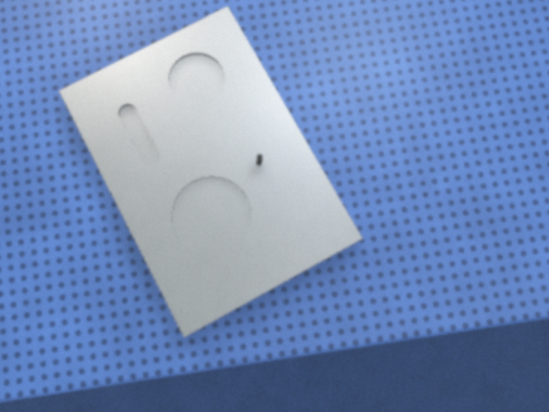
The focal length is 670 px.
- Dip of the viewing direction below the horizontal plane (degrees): 81
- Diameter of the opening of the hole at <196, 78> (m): 0.039
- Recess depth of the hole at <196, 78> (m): 0.004
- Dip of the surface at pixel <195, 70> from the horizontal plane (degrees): 0
